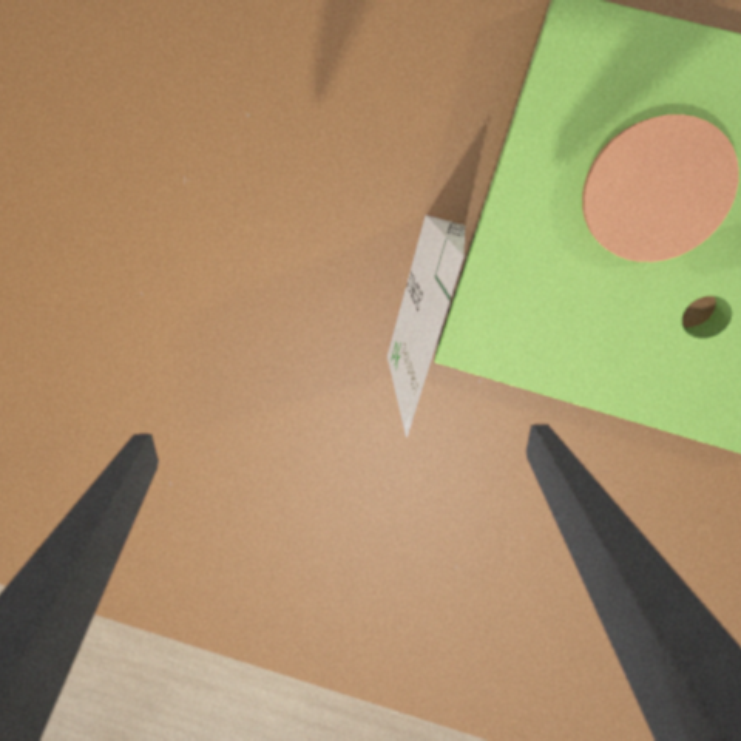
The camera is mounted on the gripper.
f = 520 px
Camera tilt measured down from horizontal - 65 degrees
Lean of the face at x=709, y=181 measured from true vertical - 90 degrees
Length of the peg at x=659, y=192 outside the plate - 0.6 cm
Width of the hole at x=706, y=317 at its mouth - 1.8 cm
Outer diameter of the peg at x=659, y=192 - 4.9 cm
